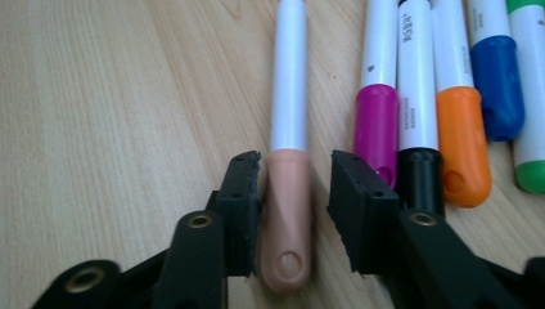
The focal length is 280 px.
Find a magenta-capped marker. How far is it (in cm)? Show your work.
Position in the image: (377, 99)
Edge pixels: (359, 91), (398, 94)
Span in pixels = √((398 - 359)² + (94 - 91)²) = 39 px
Actual span ≈ 1.5 cm
Depth = focal length · actual span / span in pixels = 280 · 1.5 / 39 = 10.8 cm
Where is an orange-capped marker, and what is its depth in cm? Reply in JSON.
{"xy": [462, 139], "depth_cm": 10.5}
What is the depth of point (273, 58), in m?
0.139
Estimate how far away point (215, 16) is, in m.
0.150
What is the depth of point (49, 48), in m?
0.142
